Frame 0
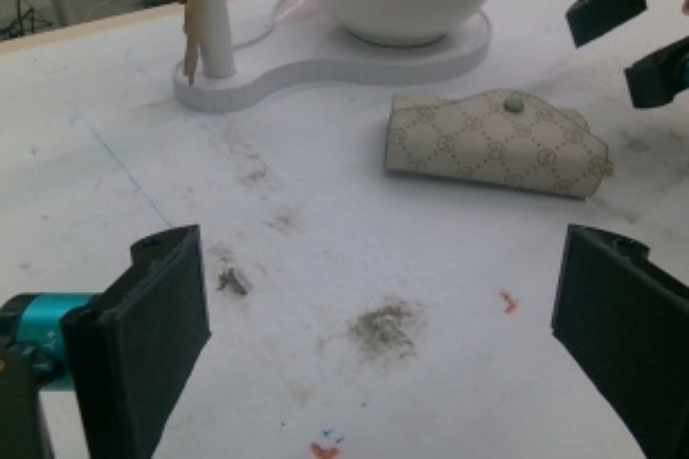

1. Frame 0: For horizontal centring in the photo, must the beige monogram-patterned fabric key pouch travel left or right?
left
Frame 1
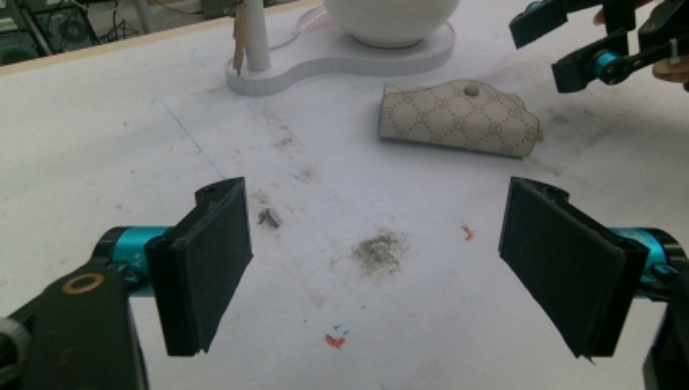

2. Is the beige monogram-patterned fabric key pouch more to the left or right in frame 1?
right
